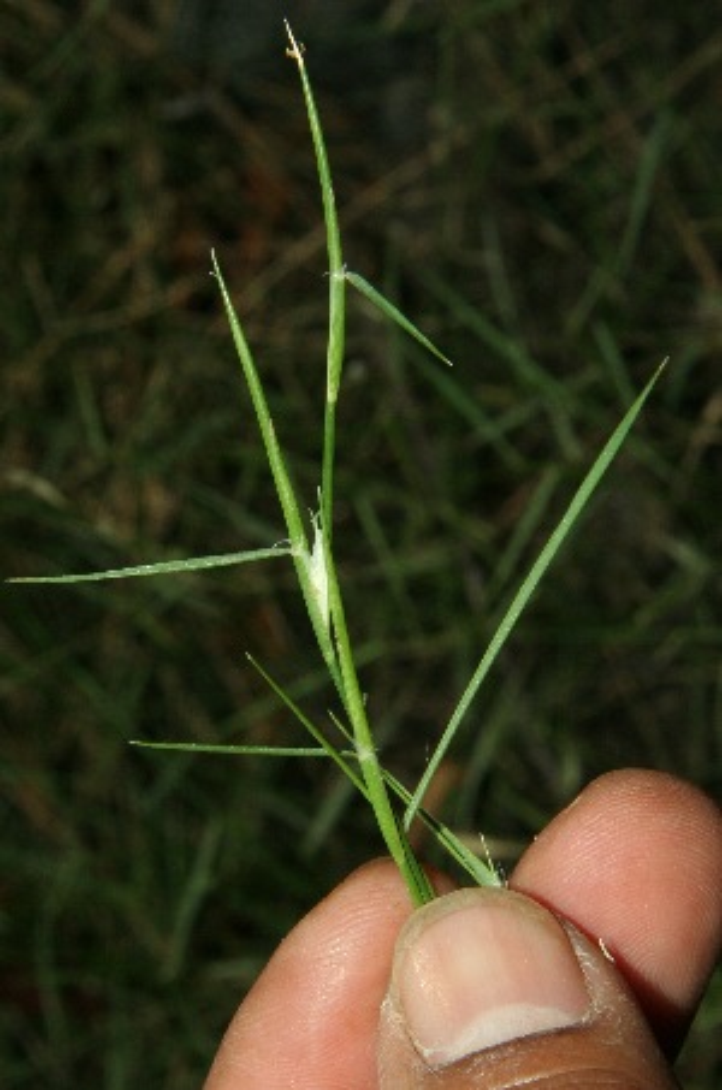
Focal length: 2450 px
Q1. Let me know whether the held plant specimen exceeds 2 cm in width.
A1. yes

